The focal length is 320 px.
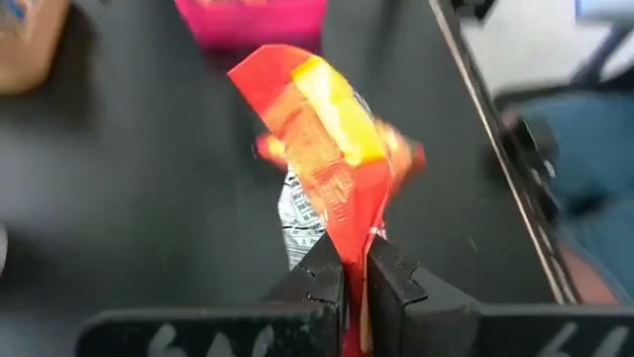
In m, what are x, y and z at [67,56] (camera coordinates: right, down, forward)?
(-0.326, -0.163, 0.411)

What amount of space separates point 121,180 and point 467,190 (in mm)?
379

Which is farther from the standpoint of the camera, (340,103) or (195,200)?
(195,200)

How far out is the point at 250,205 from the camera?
33.9 centimetres

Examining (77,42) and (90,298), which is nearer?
(90,298)

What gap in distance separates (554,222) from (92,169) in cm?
51.0

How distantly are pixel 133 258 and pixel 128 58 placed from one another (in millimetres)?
265

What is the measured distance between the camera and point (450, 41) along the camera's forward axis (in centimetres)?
45.1

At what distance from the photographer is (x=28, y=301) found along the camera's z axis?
0.29 metres

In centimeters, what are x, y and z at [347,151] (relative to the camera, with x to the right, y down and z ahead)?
(0.7, -0.8, 8.8)

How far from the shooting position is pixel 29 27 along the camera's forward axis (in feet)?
1.19

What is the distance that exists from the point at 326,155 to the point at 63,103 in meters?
0.43

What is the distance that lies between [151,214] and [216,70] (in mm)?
198

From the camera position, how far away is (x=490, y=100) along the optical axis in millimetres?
411

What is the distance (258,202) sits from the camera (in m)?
0.34

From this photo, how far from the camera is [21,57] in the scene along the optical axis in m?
0.35

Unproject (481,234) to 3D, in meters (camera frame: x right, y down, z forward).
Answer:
(0.171, 0.056, 0.336)

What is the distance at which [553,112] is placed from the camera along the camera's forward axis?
58.7 cm

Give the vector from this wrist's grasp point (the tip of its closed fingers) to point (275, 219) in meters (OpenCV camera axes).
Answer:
(-0.056, 0.020, 0.225)

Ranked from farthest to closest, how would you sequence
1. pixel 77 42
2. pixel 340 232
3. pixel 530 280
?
pixel 77 42, pixel 530 280, pixel 340 232

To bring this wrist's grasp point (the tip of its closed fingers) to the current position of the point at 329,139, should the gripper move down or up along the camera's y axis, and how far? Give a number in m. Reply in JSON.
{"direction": "up", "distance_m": 0.031}

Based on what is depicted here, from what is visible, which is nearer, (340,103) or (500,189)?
(340,103)

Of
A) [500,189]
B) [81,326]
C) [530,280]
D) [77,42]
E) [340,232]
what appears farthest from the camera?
[77,42]

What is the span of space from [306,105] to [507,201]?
339 mm

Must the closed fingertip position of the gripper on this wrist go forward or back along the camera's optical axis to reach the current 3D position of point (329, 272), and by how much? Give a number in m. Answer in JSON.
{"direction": "back", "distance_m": 0.039}

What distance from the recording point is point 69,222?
1.063 ft

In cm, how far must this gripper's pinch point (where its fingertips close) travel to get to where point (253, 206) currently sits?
24.3
